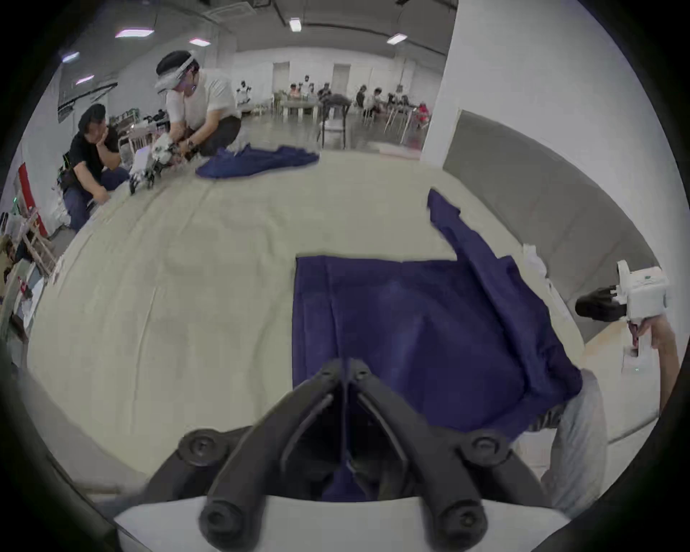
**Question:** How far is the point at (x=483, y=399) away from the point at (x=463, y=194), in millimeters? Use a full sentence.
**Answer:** The distance separating the point at (x=483, y=399) and the point at (x=463, y=194) is roughly 829 mm.

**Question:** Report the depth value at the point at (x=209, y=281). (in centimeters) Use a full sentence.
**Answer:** From the viewpoint of this photo, the point at (x=209, y=281) is 32.3 cm away.

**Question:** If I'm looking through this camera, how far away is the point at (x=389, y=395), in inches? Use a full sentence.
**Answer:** The distance between the lens and the point at (x=389, y=395) is 3.0 in.

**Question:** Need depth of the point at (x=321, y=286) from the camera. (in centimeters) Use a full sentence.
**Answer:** The depth of the point at (x=321, y=286) is 34.5 cm.

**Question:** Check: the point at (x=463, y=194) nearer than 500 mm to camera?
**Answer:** no

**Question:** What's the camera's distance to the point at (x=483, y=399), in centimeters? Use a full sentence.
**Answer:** From the lens, the point at (x=483, y=399) is about 23.8 cm away.

